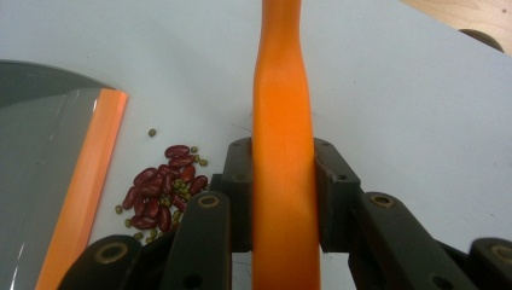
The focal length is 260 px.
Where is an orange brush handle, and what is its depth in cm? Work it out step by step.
Position in the image: (285, 221)
Opposite edges: (252, 145), (313, 145)
Apparent size = 313 - 252 = 61 px
Actual size ≈ 2.1 cm
Distance = focal length × actual size / apparent size = 260 × 2.1 / 61 = 9.0 cm
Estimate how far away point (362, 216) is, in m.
0.07
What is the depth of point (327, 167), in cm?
8.2
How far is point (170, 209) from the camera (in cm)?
15.8
